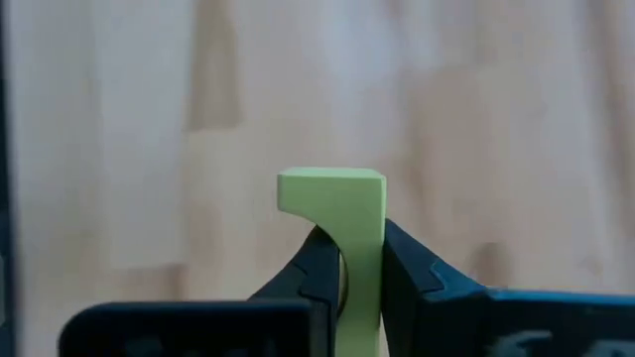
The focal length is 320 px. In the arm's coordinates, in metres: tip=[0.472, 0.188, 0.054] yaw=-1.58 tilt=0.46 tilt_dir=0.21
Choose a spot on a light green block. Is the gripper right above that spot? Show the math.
Light green block: at (332, 193)
Going straight down, the gripper lands at: (357, 225)
Gap right in the picture ≈ -0.005 m
Gap up in the picture ≈ 0.013 m
Picture right, in the arm's axes = (cos(yaw), sin(yaw)) = (cos(-1.58), sin(-1.58)) = (-0.009, -1.000)
Picture up, in the arm's axes = (-sin(yaw), cos(yaw)) = (1.000, -0.009)
Move = gap right · picture right + gap up · picture up = -0.005 · (-0.009, -1.000) + 0.013 · (1.000, -0.009) = (0.013, 0.005) m
New position = tip + move = (0.472, 0.188) + (0.013, 0.005) = (0.485, 0.193) m
Distance to move = √(0.013² + 0.005²) = 0.014 m
Lined up (within 0.02 m)? 0.014 < 0.02, so yes
